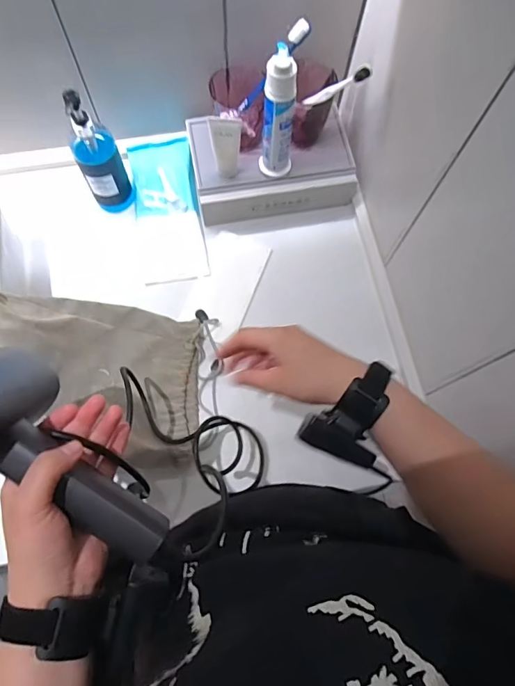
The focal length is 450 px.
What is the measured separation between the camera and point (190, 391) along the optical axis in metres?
0.64

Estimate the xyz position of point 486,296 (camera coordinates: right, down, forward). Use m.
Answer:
(0.236, -0.049, 0.465)

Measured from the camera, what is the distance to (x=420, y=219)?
54.6cm

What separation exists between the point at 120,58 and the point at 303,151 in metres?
0.32

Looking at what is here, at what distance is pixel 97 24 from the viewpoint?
2.162ft

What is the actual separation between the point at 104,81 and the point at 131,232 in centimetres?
23.3

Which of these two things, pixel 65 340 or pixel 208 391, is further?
pixel 208 391

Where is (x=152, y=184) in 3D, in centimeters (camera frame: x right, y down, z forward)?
(-16.8, -25.4, 71.7)

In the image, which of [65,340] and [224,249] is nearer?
[65,340]

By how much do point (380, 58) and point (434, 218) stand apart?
24.4 centimetres

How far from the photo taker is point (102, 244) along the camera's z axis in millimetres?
727

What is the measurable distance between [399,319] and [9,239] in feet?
2.00

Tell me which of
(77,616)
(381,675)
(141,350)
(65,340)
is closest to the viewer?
(381,675)

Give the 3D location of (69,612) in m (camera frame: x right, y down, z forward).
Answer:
(-0.126, 0.180, 0.300)

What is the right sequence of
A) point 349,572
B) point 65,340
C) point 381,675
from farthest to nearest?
point 65,340
point 349,572
point 381,675

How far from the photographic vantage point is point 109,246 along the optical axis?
2.388ft

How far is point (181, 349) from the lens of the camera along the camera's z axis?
2.098 ft

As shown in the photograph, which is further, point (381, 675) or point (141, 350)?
point (141, 350)

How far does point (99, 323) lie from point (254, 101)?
1.257ft

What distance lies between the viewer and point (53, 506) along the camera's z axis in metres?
0.31

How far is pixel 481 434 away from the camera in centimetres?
49.0

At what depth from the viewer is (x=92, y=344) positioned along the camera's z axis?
1.993 feet

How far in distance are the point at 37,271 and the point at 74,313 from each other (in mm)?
154
